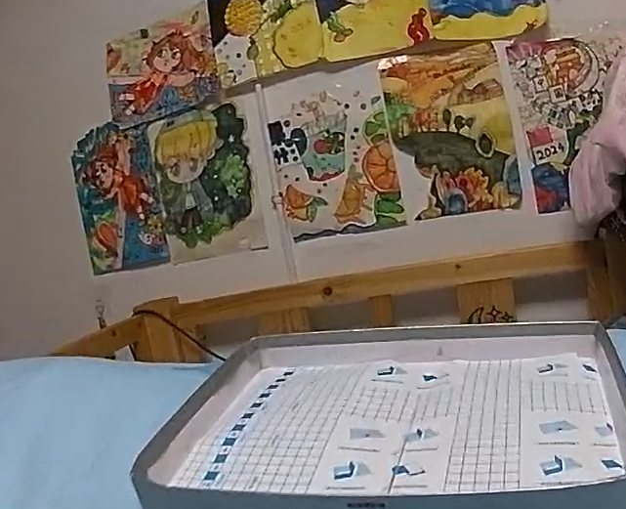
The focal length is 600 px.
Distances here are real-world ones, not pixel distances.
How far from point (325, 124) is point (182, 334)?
0.578 meters

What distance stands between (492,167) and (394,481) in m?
0.961

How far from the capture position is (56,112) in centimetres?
149.3

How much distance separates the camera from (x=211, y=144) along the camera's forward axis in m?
1.383

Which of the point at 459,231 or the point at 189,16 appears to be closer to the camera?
the point at 459,231

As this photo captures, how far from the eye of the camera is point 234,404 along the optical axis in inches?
21.36

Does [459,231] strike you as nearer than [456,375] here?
No

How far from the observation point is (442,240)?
4.155 feet

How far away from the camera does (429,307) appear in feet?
4.126

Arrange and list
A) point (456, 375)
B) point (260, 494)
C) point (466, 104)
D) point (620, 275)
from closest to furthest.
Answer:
point (260, 494) → point (456, 375) → point (620, 275) → point (466, 104)

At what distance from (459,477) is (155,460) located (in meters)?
0.233

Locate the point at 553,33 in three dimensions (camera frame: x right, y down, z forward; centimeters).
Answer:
(49.2, -48.9, 115.1)

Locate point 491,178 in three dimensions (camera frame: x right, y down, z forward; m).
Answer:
(0.371, -0.168, 1.224)

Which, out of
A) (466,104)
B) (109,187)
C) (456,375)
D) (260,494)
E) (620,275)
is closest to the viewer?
(260,494)

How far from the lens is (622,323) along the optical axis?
108.5 cm

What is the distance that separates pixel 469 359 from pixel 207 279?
0.973 meters

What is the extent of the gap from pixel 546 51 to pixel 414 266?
1.799 feet

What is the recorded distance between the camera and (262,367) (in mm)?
609

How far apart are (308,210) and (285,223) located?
60 mm

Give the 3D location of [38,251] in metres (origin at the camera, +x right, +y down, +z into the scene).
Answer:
(-0.763, -0.033, 1.556)

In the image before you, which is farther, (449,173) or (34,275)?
(34,275)

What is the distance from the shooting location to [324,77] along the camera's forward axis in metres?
1.293

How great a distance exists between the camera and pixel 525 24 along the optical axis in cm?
116.3
